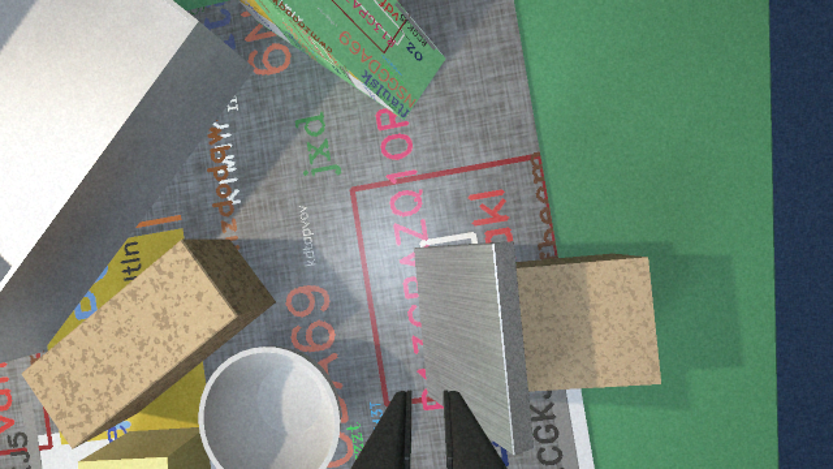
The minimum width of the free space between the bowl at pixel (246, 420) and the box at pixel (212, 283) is 1.3 centimetres.
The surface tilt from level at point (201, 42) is 90 degrees.
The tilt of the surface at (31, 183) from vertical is 90 degrees.
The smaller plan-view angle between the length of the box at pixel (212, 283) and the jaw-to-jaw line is 37 degrees.
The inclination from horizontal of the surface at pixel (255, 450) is 56 degrees.
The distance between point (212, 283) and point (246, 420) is 9.4 centimetres.
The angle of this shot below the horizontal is 84 degrees.
